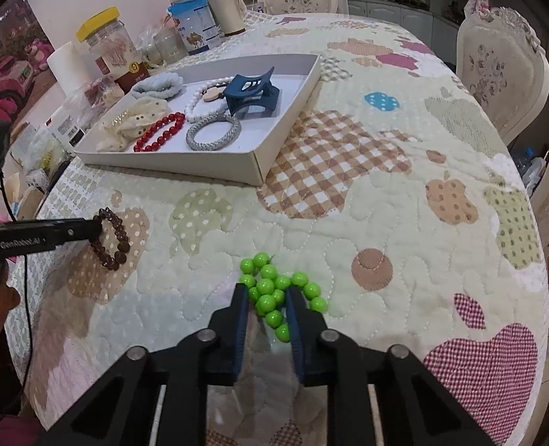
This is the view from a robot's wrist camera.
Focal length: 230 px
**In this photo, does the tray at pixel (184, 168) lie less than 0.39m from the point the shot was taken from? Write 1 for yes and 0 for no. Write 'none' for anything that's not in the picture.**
1

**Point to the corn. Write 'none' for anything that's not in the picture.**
none

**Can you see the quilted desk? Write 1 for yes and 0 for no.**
1

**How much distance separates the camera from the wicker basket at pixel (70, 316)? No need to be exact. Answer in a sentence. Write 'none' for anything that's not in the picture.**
none

